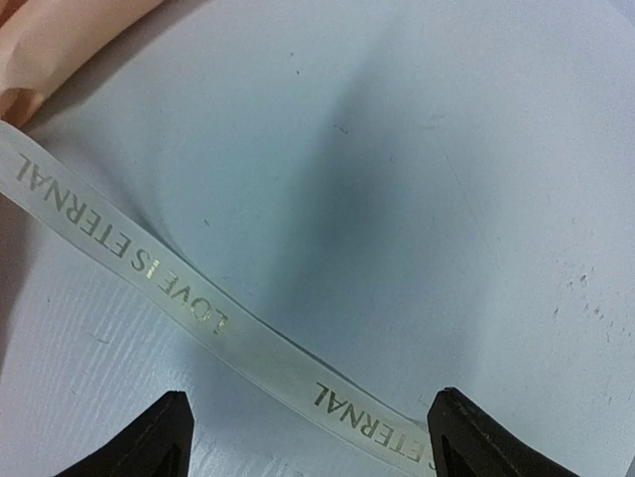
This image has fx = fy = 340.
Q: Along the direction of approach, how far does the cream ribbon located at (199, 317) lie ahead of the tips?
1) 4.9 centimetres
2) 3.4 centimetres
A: 1
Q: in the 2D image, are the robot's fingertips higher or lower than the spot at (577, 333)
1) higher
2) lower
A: 2
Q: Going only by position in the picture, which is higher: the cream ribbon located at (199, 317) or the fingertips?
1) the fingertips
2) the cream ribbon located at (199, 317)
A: 2
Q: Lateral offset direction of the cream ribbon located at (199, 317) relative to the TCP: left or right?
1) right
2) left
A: 2
